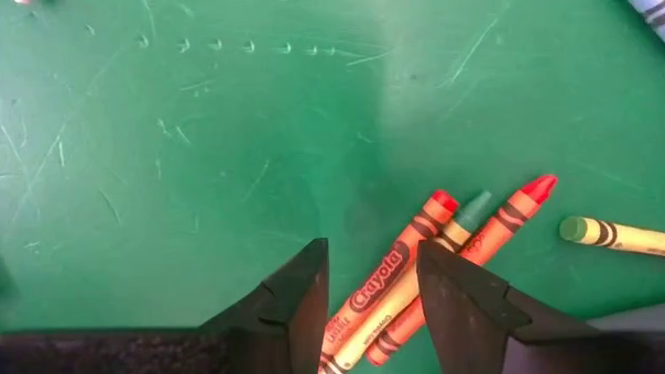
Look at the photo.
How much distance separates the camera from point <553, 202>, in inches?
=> ~4.6 in.
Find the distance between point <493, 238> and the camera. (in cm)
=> ~11.3 cm.
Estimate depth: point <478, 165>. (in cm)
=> ~11.2 cm.
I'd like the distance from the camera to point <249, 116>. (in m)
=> ~0.103 m.
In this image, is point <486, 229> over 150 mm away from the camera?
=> No.
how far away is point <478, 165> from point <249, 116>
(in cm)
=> ~7.2 cm.
